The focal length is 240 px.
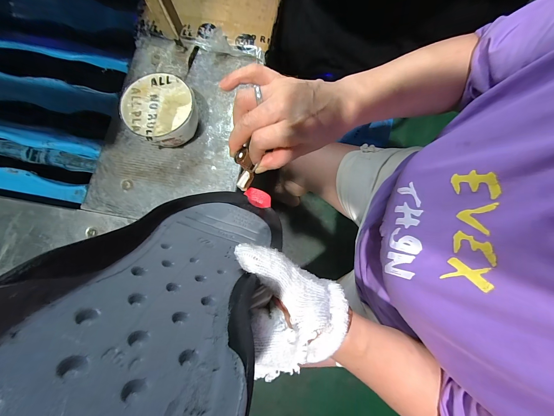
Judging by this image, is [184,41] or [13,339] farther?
[184,41]

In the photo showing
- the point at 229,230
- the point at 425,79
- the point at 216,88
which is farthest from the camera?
the point at 216,88

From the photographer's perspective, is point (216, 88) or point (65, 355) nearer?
point (65, 355)

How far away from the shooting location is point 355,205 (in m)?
0.524

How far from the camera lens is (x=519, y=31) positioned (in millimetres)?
224

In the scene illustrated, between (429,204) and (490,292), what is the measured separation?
97 millimetres

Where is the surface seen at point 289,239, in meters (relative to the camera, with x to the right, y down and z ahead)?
(0.056, 0.136, 1.044)

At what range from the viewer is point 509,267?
0.179 metres

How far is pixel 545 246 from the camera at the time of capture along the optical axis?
0.530 feet

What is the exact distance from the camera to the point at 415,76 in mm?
259

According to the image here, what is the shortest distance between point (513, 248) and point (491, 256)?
0.049ft

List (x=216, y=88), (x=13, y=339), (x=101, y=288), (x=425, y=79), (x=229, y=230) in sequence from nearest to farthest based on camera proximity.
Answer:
(x=13, y=339)
(x=101, y=288)
(x=229, y=230)
(x=425, y=79)
(x=216, y=88)

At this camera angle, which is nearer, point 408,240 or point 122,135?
point 408,240

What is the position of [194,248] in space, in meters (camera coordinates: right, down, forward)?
(-0.063, 0.031, 0.184)

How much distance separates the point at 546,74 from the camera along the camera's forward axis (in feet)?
0.638

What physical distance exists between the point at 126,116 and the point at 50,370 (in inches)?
14.27

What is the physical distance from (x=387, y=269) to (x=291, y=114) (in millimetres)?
202

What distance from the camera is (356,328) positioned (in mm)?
231

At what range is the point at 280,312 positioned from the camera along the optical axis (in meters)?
0.174

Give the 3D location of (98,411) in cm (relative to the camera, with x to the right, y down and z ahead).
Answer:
(-5.4, 6.1, 7.3)

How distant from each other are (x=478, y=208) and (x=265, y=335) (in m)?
0.210

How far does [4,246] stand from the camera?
378 millimetres

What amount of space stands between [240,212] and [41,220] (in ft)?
1.158
